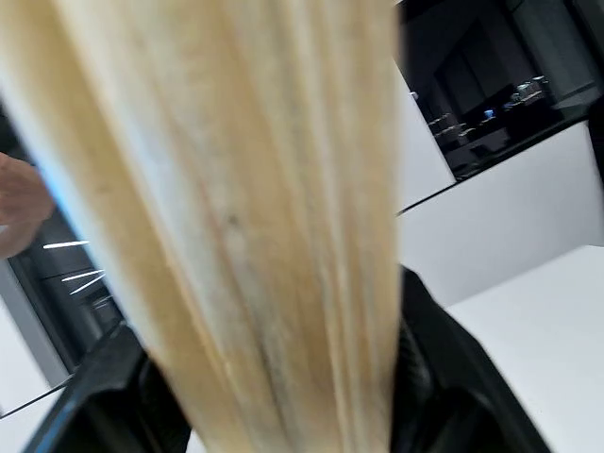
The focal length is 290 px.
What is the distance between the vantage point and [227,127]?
4.7 cm

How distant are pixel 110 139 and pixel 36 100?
0.51 inches

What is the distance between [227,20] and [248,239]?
3.4cm

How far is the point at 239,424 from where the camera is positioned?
6.2cm

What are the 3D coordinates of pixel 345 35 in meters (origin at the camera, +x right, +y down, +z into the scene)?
(0.008, -0.032, 0.044)

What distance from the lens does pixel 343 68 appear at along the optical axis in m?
0.045

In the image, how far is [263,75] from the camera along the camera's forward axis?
1.79 inches

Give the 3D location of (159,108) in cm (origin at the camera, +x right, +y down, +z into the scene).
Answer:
(-2.1, -2.2, 4.6)

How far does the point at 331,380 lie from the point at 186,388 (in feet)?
0.098

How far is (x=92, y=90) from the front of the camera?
4.6 centimetres

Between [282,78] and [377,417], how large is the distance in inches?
2.68

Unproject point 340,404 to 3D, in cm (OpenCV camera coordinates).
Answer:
(1.0, 3.4, 6.0)

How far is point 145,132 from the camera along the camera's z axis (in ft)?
0.155

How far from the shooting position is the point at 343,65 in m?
0.045

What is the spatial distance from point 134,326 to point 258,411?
1.22 inches

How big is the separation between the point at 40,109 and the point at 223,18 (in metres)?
0.034

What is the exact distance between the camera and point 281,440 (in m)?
0.063

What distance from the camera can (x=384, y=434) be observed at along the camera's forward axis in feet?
0.205
